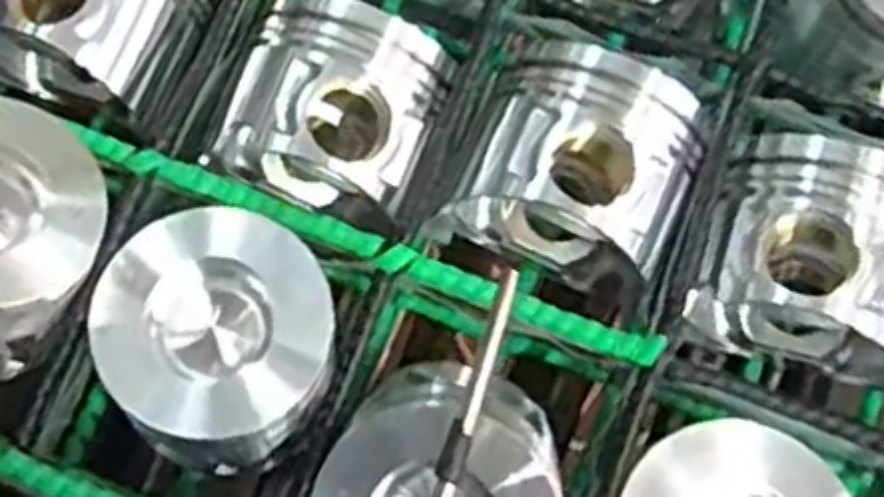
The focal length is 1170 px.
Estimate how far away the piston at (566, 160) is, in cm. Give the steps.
Edges: (620, 49), (527, 269)
Actual span ≈ 12.1 cm
Span in pixels = sqrt((620 - 527)^2 + (269 - 49)^2) = 239 px
Depth = focal length * actual span / span in pixels = 1170 * 12.1 / 239 = 59.2 cm
